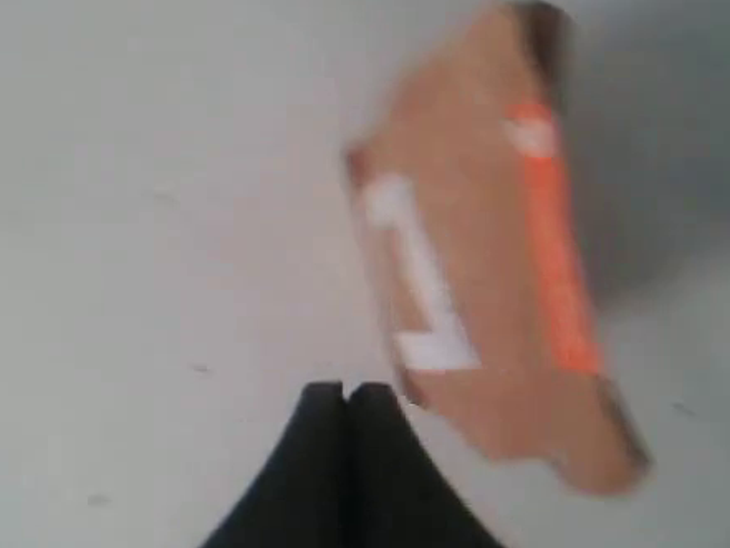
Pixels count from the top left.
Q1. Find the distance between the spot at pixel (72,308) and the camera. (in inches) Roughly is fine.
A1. about 14in

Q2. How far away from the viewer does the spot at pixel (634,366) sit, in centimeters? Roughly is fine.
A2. about 37cm

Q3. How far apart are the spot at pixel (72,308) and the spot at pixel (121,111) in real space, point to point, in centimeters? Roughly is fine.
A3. about 9cm

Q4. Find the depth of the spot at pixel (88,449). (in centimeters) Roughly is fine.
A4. about 34cm

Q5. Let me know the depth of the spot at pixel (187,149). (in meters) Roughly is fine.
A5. about 0.35m

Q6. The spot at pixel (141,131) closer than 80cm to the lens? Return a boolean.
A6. true

